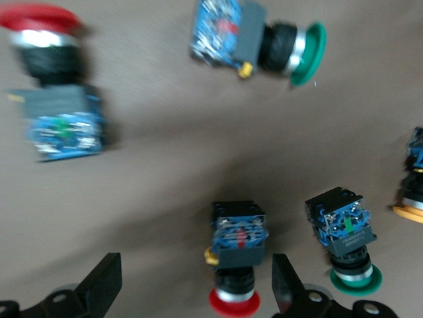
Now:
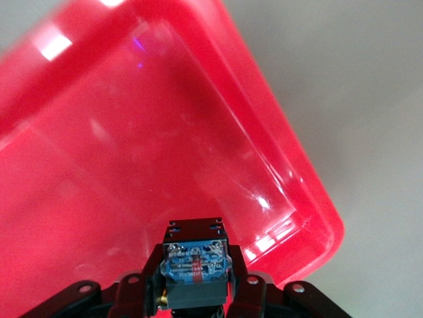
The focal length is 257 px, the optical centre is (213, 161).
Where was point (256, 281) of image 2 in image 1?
on the gripper
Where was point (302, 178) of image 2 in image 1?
out of view
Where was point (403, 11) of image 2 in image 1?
[33, 278]
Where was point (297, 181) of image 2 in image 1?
out of view
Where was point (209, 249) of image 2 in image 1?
moved
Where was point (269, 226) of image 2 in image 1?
out of view
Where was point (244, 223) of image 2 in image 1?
out of view
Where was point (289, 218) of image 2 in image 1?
out of view
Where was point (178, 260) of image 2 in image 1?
moved
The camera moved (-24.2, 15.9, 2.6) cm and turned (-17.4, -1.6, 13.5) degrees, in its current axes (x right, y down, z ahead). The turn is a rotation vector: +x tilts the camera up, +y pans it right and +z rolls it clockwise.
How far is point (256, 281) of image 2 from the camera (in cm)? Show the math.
Match in image 1: it moves with the camera, so can't triangulate
Estimated depth ≈ 11.6 cm
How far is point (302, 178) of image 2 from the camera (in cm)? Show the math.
Match in image 1: out of view, so can't triangulate
Estimated depth ≈ 19.6 cm
